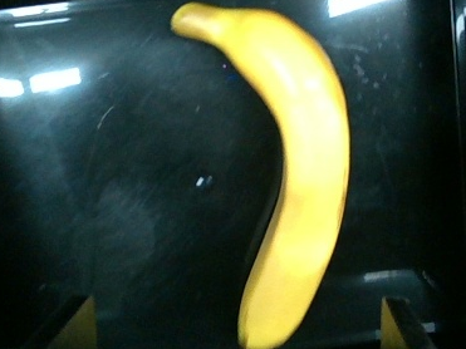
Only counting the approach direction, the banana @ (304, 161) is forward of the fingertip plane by 7.7 cm.
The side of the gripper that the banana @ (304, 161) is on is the right.
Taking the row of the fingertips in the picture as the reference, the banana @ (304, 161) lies above it.
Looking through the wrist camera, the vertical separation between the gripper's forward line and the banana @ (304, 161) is 4.5 cm up.
